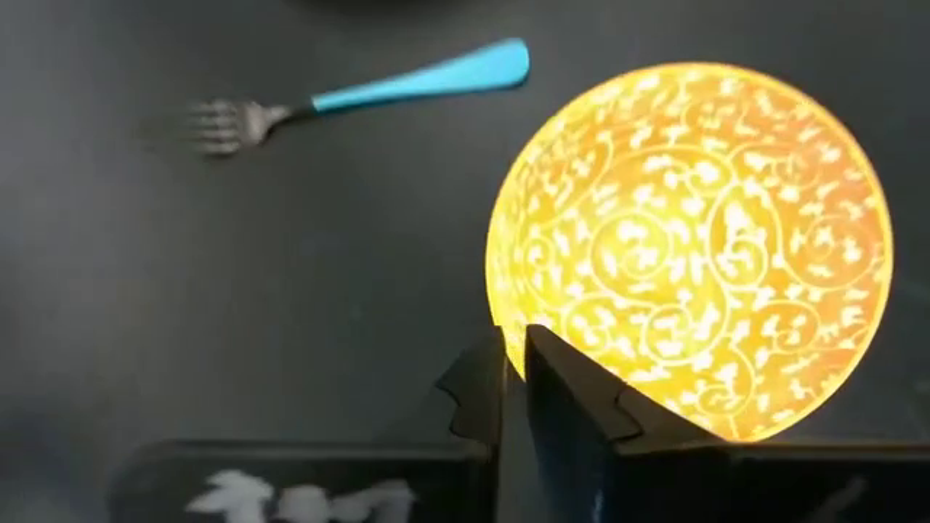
To point straight at the blue handle at (491,67), the robot's hand shifts in its camera picture up.
Depth-wise, along the approach, the yellow bowl at (689,234) lies in front of the fingers by 0.080 m.
The axial distance from the jaws to the blue handle at (491,67) is 0.124 m.
Only counting the approach direction, the fork at (234,124) is forward of the fingertip plane by 0.135 m.
To be aimed dead at the fork at (234,124), I should move in my camera view up.
